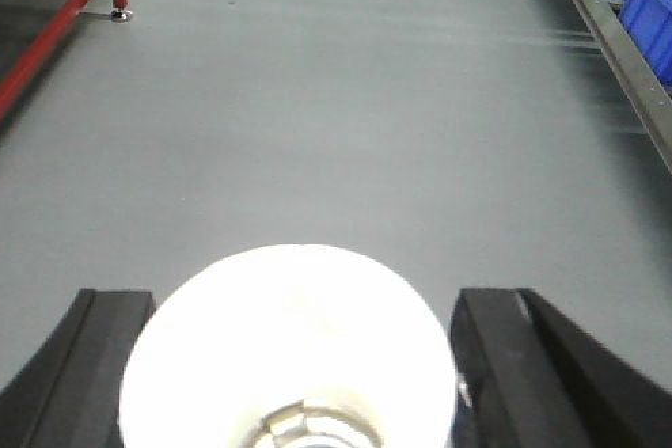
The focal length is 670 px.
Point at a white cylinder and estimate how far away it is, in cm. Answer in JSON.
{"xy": [278, 326], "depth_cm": 14.4}
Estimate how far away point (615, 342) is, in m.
1.43
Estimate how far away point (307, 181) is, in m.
1.78
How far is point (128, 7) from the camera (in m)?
2.44
